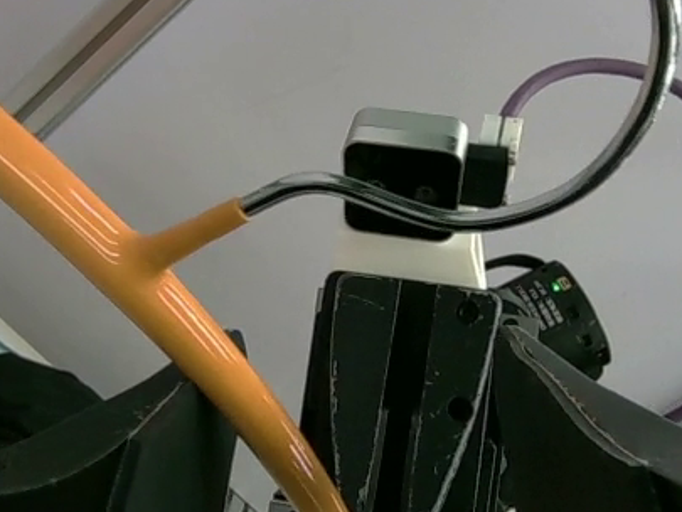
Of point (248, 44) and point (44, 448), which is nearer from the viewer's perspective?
point (44, 448)

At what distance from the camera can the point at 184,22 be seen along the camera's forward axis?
2.166 ft

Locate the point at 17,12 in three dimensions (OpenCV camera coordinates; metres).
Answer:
(-0.322, -0.243, 0.662)

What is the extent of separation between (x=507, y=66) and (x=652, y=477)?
64.9 centimetres

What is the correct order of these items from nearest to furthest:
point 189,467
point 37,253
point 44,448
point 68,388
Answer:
1. point 44,448
2. point 189,467
3. point 68,388
4. point 37,253

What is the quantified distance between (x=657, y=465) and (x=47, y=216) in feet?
0.27

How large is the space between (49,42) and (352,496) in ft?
2.09

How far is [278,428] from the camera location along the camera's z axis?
116 mm

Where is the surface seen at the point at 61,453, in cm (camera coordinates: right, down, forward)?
(-3.3, 2.4, 7.9)

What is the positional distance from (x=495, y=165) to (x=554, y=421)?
0.14 metres

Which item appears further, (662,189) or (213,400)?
(662,189)

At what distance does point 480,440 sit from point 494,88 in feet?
1.74

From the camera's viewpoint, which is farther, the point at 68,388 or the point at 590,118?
the point at 590,118

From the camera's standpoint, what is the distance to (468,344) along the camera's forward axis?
20.8 centimetres

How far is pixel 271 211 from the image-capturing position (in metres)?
0.73

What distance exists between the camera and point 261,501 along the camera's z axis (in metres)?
0.90

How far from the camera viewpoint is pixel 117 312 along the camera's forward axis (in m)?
0.79

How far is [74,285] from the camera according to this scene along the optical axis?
0.78 m

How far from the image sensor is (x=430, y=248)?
0.786 feet

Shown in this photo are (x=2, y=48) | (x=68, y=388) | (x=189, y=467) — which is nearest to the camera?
(x=189, y=467)

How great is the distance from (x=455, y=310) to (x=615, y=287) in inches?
23.74

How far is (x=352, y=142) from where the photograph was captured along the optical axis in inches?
8.91

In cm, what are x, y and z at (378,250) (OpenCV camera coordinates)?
(1.4, -0.2, 24.3)
